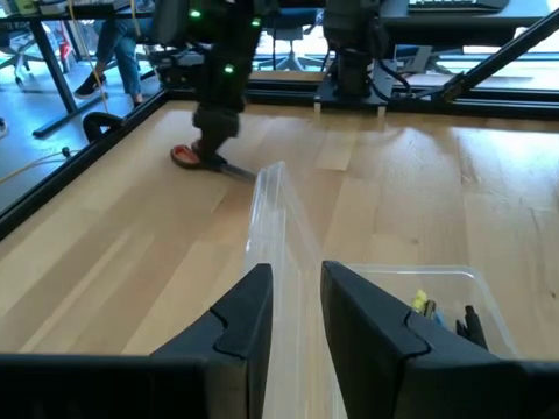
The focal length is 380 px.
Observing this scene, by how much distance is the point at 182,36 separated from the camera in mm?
403

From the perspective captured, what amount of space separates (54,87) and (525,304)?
4.759m

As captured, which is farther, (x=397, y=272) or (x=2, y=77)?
(x=2, y=77)

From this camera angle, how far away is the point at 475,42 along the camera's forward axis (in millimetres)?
880

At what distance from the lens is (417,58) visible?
906 mm

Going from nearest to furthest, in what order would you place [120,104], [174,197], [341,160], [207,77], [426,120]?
1. [207,77]
2. [174,197]
3. [341,160]
4. [426,120]
5. [120,104]

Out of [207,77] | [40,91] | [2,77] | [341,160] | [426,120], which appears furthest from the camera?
[2,77]

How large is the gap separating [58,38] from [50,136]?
1.735m

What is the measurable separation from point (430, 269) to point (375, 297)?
332 mm

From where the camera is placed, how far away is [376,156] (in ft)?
1.835

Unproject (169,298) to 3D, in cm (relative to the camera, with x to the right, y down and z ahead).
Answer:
(-11.0, 8.9, 36.8)

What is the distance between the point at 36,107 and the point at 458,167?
13.706 feet

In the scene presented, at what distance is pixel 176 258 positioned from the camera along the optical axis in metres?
0.411

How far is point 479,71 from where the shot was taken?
604mm

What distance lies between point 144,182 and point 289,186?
212 millimetres

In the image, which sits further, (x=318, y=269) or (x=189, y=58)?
(x=189, y=58)

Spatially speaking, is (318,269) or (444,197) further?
(444,197)

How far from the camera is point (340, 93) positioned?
0.676 meters

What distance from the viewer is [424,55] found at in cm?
91.7

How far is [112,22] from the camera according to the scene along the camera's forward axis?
2.634 meters

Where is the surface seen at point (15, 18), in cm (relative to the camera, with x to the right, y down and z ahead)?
(-175.9, -128.0, 237.9)

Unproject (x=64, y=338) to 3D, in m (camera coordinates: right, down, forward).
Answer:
(-0.201, 0.120, 0.335)

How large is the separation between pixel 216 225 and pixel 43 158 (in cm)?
288.0
